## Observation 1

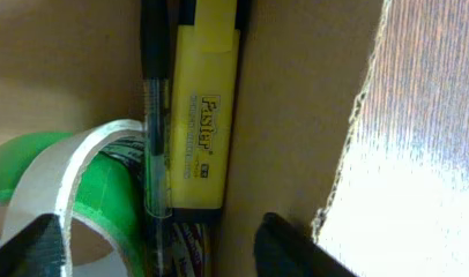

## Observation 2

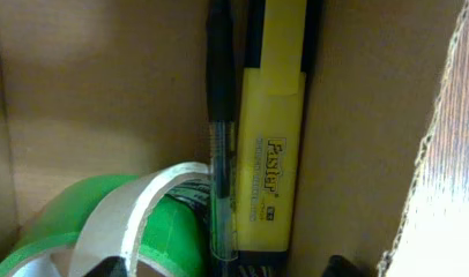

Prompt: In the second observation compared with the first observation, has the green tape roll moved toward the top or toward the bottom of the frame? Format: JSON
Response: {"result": "toward the bottom"}

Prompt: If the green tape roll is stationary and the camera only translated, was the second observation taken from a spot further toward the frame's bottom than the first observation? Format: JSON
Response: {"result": "no"}

